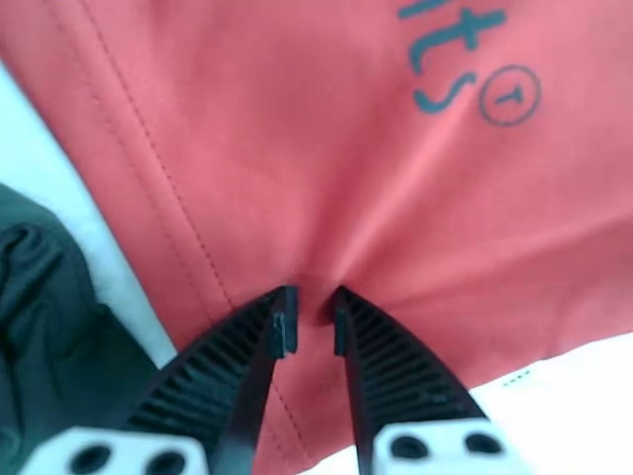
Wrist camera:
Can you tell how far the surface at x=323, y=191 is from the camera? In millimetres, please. ~111 mm.
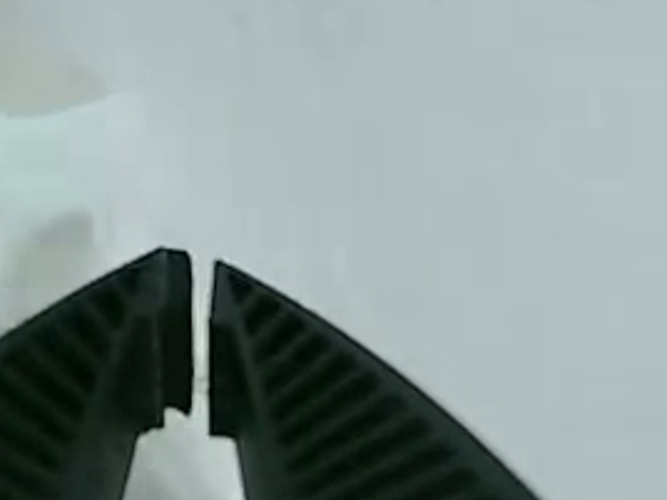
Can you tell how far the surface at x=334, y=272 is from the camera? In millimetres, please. ~179 mm.
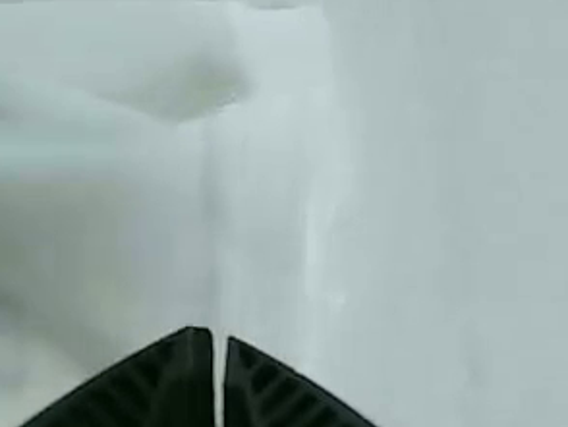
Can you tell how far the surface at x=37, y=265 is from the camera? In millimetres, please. ~201 mm.
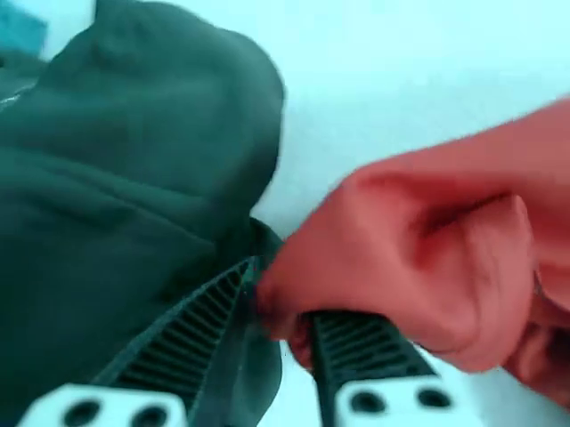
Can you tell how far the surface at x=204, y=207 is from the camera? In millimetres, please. ~140 mm.
